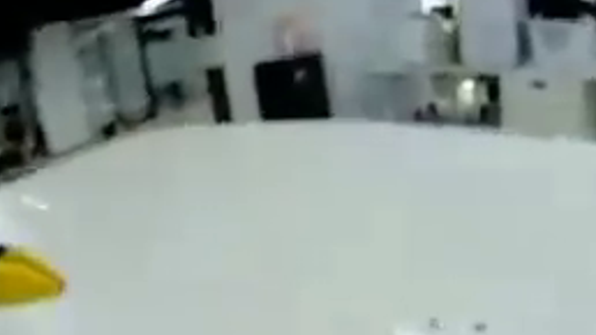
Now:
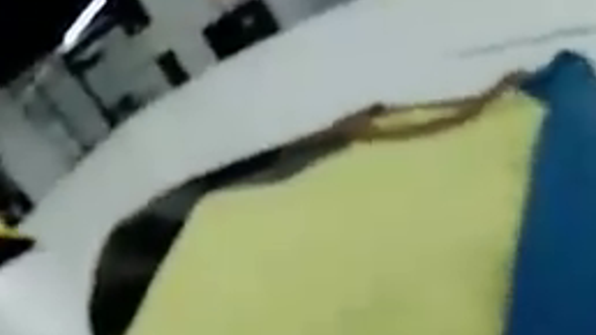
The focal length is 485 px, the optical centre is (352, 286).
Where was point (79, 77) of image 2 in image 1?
[141, 45]
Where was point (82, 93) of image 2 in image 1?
[136, 62]
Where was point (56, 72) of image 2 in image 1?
[121, 31]
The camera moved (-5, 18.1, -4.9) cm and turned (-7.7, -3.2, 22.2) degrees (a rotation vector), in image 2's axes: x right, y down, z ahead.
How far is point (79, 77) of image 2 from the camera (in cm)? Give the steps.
In image 1: (141, 45)
Lens distortion: too large to triangulate
Depth ≈ 504.4 cm
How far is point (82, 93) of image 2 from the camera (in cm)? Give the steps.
In image 1: (136, 62)
Lens distortion: too large to triangulate
Depth ≈ 513.8 cm
